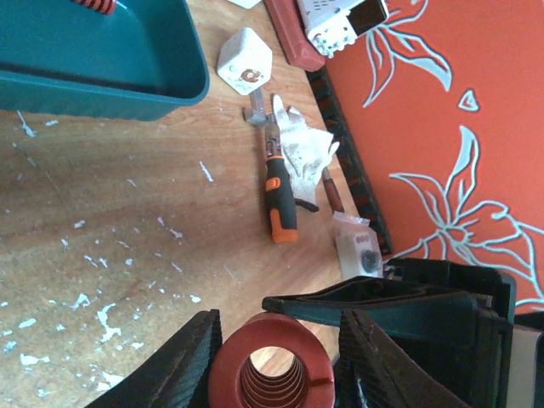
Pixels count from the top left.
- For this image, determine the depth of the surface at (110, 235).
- 10.8 inches
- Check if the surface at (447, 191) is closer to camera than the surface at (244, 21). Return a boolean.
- False
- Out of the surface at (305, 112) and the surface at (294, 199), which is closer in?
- The surface at (294, 199)
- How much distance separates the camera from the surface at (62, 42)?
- 11.2 inches
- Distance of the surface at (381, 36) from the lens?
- 27.0 inches
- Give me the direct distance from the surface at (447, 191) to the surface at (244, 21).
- 20.0 inches
